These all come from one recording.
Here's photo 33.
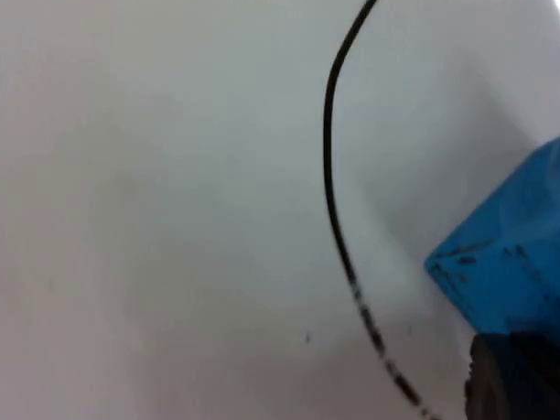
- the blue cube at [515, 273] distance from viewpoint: 11.0 cm
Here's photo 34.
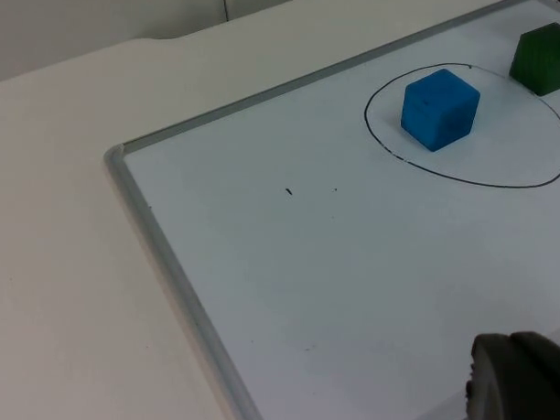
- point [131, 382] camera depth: 41.0 cm
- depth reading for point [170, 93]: 64.3 cm
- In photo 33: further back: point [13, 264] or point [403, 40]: point [403, 40]
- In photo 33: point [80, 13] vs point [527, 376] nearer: point [527, 376]
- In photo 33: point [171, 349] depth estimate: 13.0 cm
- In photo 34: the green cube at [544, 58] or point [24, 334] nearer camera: point [24, 334]
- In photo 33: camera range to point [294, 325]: 13.7 cm
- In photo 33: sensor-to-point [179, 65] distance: 14.3 cm
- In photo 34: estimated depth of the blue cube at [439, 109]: 51.3 cm
